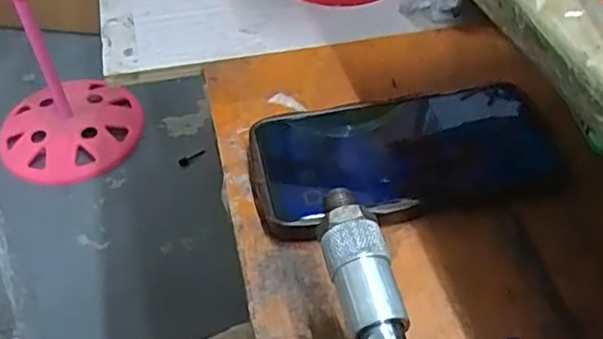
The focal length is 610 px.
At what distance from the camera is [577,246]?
0.31 meters

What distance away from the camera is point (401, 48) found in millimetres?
406

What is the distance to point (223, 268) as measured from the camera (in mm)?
1137

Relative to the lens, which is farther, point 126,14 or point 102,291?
point 102,291

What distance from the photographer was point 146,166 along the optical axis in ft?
4.16

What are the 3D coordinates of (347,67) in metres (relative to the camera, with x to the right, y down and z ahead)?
(0.030, -0.066, 0.397)

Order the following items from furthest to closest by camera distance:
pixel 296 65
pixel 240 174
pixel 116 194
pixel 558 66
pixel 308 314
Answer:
pixel 116 194, pixel 296 65, pixel 240 174, pixel 308 314, pixel 558 66

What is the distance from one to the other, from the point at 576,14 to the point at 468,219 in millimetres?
135

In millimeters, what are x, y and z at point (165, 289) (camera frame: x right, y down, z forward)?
(-250, 221, 1124)

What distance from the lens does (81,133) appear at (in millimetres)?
1288

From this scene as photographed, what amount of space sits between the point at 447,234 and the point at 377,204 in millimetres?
40

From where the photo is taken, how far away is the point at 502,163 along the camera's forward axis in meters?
0.34

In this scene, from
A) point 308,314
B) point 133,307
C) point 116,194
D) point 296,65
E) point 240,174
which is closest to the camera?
point 308,314

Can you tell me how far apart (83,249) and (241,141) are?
90.5cm

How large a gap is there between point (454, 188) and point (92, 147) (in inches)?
43.24

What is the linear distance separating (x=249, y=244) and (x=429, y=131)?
0.12 metres

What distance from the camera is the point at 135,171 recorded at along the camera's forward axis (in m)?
1.26

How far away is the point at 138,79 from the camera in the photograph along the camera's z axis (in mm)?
403

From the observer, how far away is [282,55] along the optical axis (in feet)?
1.34

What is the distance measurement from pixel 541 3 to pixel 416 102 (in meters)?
0.14

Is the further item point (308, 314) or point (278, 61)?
point (278, 61)

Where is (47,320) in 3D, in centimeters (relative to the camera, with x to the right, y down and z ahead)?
(-45.4, 27.0, 109.3)

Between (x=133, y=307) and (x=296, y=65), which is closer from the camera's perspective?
(x=296, y=65)
